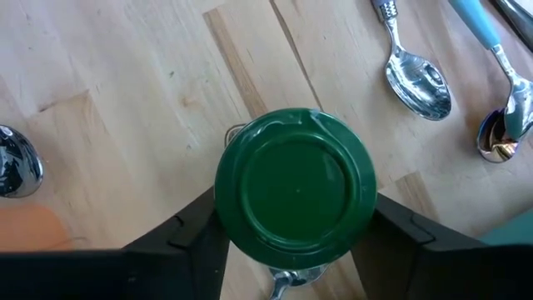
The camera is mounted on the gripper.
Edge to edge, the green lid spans 4.5 cm.
